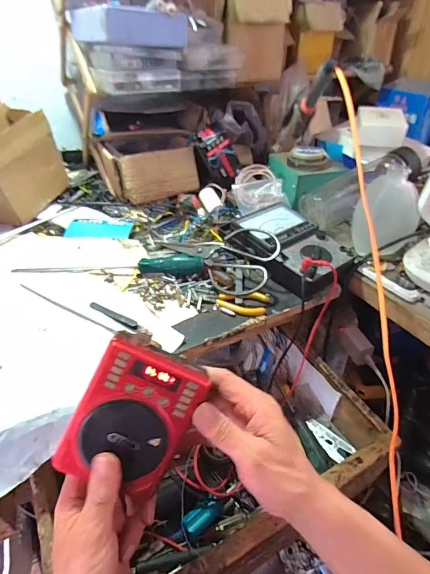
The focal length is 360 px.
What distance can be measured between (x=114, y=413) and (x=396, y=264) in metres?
0.448

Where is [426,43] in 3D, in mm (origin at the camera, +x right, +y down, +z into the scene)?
(498, -572, 848)

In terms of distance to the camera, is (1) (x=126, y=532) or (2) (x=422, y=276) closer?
(1) (x=126, y=532)

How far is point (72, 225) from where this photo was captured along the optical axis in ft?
2.018

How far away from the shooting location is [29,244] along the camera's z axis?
592 mm

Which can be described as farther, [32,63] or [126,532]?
[32,63]

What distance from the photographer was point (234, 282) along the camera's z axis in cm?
51.4

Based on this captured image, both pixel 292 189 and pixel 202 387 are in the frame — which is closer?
pixel 202 387

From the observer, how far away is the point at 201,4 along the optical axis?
60.6 cm

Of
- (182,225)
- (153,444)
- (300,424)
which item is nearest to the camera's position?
(153,444)

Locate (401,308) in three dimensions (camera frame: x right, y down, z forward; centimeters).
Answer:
(25.0, 2.9, 48.4)

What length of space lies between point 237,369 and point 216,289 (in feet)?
0.554

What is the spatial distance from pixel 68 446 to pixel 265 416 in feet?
0.525

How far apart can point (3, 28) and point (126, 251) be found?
1.792 ft

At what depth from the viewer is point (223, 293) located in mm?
500

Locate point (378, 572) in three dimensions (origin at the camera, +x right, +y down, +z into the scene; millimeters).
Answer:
(125, 218, 276)

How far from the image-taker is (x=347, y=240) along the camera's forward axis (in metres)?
0.593

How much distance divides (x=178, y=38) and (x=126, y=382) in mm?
525

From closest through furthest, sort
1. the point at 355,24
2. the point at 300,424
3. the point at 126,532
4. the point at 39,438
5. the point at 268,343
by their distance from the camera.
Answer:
the point at 126,532, the point at 39,438, the point at 300,424, the point at 268,343, the point at 355,24

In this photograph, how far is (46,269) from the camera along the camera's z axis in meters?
0.551

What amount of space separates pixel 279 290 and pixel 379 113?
47.5 centimetres

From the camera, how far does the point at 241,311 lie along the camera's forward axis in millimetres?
477

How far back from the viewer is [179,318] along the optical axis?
0.468 m
